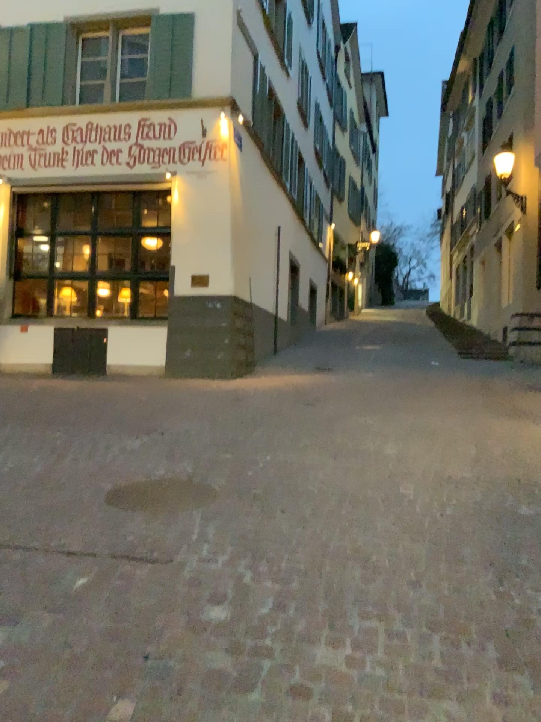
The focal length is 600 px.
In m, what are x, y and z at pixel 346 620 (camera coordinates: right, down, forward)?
(0.31, 1.07, 2.39)

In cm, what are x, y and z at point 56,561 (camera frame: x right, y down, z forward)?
(-101, 98, 283)

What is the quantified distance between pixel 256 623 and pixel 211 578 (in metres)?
0.43

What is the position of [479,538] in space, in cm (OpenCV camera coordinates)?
(116, 103, 333)

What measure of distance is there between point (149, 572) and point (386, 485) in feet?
6.81

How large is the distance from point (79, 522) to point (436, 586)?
1940 millimetres

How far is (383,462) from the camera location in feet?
16.0

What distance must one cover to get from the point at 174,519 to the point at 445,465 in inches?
98.6

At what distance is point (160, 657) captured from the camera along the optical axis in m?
2.13

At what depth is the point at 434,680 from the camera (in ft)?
6.74

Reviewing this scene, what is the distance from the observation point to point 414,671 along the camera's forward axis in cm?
209

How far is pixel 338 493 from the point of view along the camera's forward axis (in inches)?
159

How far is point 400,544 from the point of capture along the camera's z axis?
3189 millimetres

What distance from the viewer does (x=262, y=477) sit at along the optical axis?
432cm

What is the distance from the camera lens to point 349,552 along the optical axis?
3.05 metres

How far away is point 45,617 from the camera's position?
2.35 metres
